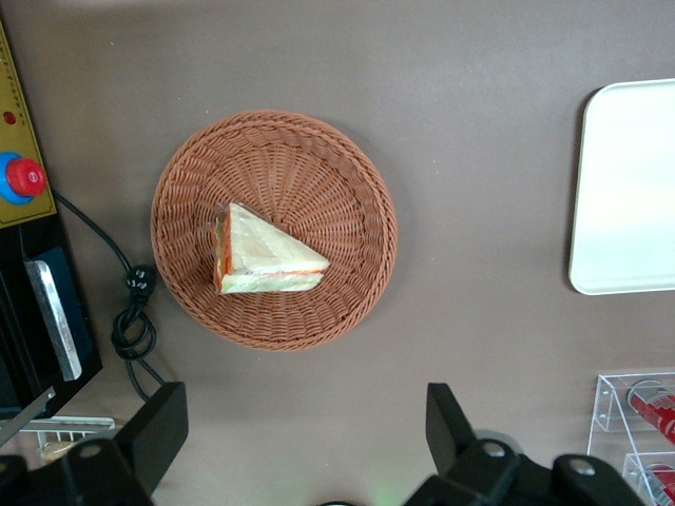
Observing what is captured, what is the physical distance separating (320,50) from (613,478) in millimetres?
492

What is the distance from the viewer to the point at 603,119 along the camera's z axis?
492mm

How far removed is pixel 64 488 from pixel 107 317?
562mm

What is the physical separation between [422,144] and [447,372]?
0.328 metres

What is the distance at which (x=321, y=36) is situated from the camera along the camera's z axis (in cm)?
47.4

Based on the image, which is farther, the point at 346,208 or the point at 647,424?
the point at 647,424

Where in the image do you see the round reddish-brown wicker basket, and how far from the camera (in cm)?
(348,170), 48.8 cm

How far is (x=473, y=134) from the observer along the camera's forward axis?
0.502m

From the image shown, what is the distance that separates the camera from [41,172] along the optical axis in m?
0.476

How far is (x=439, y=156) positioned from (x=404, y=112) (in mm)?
70

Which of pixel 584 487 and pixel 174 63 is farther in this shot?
pixel 174 63

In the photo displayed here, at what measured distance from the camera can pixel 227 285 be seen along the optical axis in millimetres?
433

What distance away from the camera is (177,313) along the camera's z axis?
580 mm

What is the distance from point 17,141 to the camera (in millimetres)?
470

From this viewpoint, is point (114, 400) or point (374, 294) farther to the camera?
point (114, 400)

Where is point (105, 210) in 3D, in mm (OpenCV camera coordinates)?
(-310, -64, 538)

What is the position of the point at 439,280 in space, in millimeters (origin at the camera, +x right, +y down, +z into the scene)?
(135, 31, 559)

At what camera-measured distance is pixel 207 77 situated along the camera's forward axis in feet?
1.603
